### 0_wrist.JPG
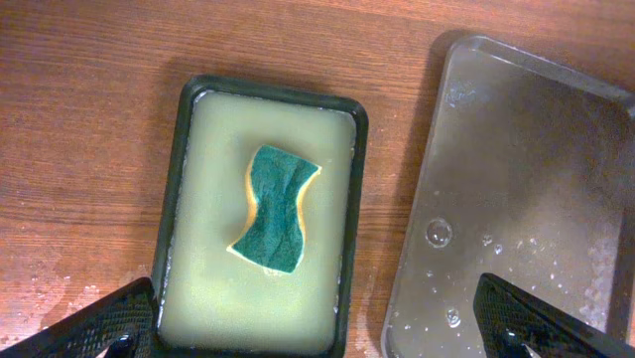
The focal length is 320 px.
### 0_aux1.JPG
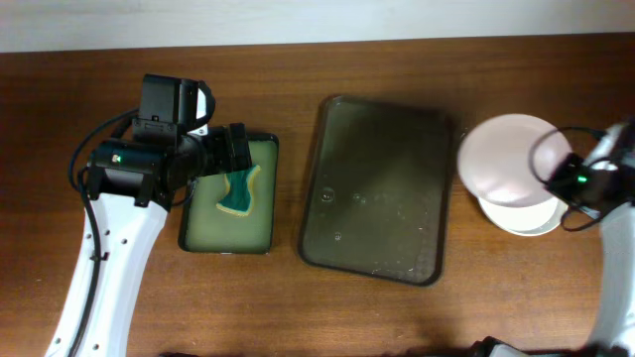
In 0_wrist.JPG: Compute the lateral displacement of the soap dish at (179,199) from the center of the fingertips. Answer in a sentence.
Lining my fingers up with the soap dish at (179,199) takes a sideways move of 14.5 cm to the left.
